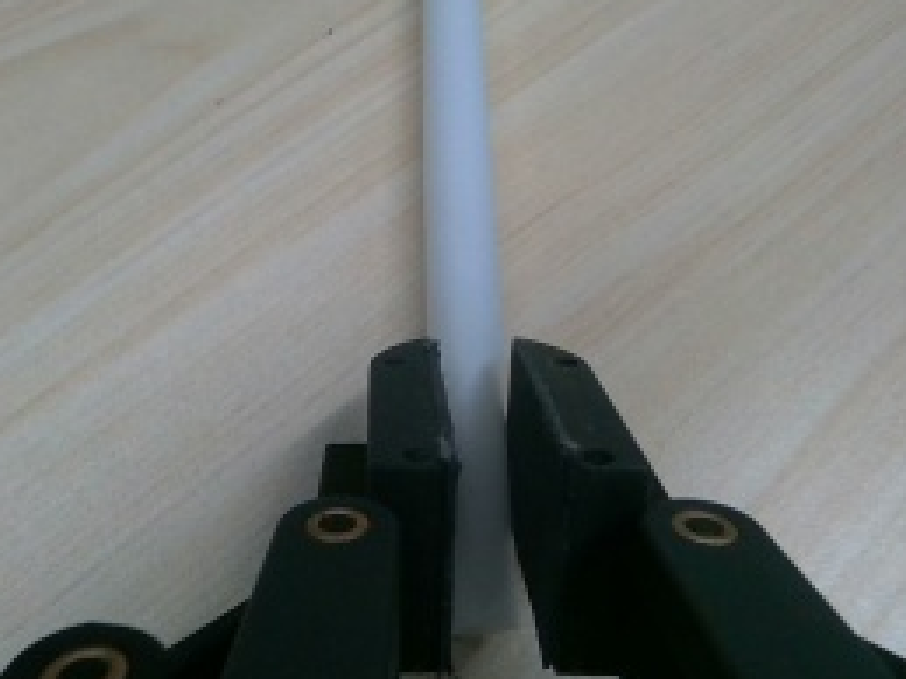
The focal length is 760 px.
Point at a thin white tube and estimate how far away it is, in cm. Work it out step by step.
Position in the image: (463, 302)
Endpoints: (428, 285), (498, 280)
Size in pixels = √((498 - 428)² + (285 - 280)²) = 70 px
Physical size ≈ 1.1 cm
Distance = focal length × physical size / size in pixels = 760 × 1.1 / 70 = 11.9 cm
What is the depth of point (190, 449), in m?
0.119
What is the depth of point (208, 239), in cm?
13.8
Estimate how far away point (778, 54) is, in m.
0.164
